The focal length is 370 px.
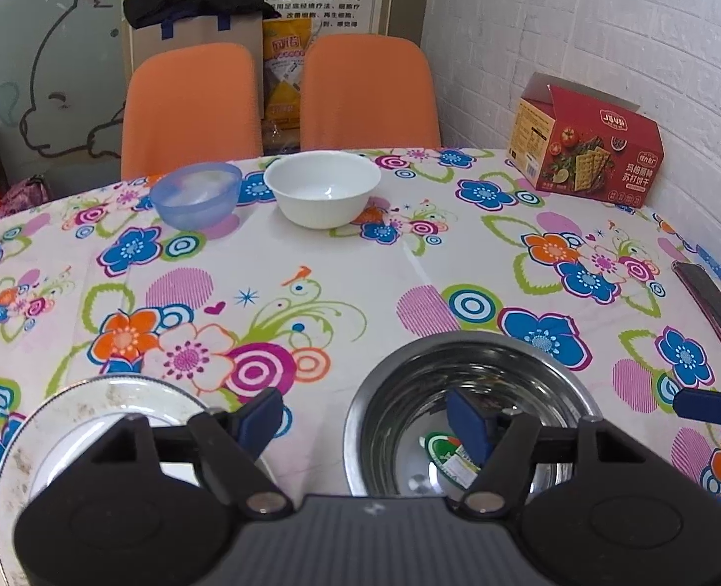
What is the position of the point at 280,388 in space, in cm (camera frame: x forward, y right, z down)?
(22.9, -5.1, 6.1)

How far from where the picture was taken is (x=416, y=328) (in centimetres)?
27.1

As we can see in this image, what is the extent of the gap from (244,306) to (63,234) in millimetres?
297

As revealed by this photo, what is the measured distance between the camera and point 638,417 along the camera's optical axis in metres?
0.212

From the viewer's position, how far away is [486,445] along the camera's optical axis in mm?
99

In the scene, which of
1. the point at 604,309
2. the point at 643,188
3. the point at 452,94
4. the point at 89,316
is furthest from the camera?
the point at 452,94

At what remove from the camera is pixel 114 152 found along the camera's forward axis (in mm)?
1172

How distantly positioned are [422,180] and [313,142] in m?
0.503

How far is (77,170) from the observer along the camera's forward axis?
1.145 metres

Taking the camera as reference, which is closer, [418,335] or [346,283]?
[418,335]

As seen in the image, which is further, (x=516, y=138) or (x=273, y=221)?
(x=516, y=138)

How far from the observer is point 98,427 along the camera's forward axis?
0.563ft

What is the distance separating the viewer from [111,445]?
2.87 inches

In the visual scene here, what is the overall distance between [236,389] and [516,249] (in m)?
0.296

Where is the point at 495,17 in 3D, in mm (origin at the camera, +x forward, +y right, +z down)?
(739, 347, -739)

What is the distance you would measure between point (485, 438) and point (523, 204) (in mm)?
407

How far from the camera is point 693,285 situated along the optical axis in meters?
0.325

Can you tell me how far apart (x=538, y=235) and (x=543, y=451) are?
0.352 metres

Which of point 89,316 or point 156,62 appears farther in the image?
point 156,62

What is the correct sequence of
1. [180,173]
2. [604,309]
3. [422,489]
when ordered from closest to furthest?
[422,489]
[604,309]
[180,173]

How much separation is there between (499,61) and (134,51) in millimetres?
1061

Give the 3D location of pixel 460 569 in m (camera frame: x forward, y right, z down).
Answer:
(0.043, 0.015, 0.041)

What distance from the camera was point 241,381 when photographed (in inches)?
9.05
